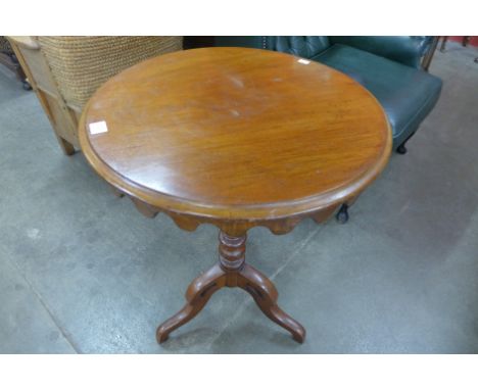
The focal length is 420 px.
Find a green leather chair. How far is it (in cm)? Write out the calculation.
Position in the image: (370, 70)
Edge pixels: (214, 38), (437, 97)
Apparent size = sqrt((437 - 214)^2 + (97 - 38)^2) = 231 px
Physical size ≈ 84.3 cm
Depth = focal length * physical size / apparent size = 420 * 84.3 / 231 = 153.3 cm
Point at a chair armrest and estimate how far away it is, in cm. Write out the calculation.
Position in the image: (391, 47)
Edge pixels: (330, 39), (427, 51)
Apparent size = sqrt((427 - 330)^2 + (51 - 39)^2) = 98 px
Physical size ≈ 37.4 cm
Depth = focal length * physical size / apparent size = 420 * 37.4 / 98 = 160.3 cm
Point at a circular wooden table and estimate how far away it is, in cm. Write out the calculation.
Position in the image: (236, 152)
Edge pixels: (80, 140), (386, 161)
Apparent size = sqrt((386 - 80)^2 + (161 - 140)^2) = 307 px
Physical size ≈ 66.1 cm
Depth = focal length * physical size / apparent size = 420 * 66.1 / 307 = 90.4 cm
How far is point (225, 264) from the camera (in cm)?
112.6
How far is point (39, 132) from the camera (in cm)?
189.2
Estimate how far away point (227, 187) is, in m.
0.805
